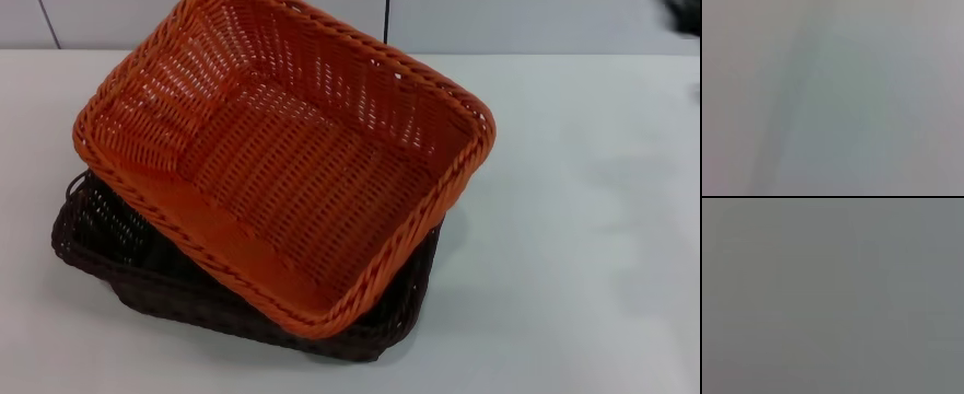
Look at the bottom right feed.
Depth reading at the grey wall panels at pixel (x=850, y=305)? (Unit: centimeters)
56.3 cm.
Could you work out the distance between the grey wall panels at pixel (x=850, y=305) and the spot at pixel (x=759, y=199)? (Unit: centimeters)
14.4 cm.
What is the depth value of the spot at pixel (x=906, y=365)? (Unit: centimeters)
55.7 cm.
